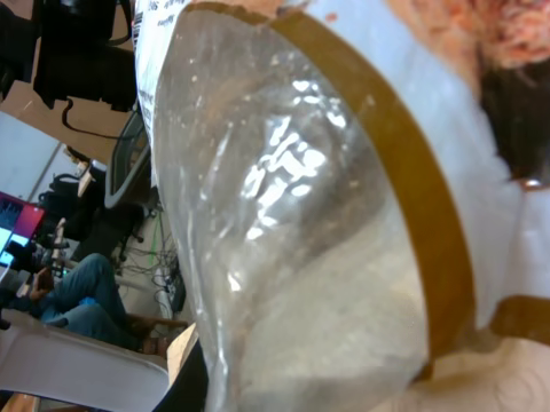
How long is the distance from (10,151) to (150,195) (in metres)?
3.308

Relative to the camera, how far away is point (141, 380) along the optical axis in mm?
387

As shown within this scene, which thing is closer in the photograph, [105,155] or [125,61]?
[125,61]

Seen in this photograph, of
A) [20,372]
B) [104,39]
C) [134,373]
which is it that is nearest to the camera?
[20,372]

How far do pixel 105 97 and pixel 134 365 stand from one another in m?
0.279

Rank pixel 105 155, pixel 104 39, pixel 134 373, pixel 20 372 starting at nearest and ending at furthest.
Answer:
pixel 20 372 → pixel 104 39 → pixel 134 373 → pixel 105 155

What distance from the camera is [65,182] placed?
10.708 feet

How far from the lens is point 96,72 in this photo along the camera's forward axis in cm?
34.2

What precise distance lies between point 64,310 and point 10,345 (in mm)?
1918

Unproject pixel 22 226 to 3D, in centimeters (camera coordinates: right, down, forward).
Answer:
(-192.3, 15.3, 268.2)

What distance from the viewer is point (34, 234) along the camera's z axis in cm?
266.6

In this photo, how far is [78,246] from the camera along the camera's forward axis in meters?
3.219

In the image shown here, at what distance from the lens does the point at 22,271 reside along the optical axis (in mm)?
2253

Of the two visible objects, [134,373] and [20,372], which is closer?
[20,372]

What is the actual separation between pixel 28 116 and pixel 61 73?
19.17 inches

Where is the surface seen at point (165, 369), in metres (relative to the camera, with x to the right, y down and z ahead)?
(-0.121, 0.180, 0.400)

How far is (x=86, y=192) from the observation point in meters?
3.173

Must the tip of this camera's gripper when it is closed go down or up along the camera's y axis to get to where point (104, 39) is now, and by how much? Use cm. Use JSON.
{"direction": "up", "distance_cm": 19.6}

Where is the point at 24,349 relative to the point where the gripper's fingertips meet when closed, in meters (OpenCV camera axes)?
(-0.217, 0.095, 0.221)

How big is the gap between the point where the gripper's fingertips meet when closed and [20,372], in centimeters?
33.0

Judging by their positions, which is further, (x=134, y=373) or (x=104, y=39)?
(x=134, y=373)

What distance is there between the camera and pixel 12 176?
3.008 meters

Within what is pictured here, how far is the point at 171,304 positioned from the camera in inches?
101.51

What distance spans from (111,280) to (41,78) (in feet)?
6.539

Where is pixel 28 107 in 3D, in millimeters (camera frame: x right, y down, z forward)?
(-493, -198, 702)

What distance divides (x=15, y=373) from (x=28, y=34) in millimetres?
293
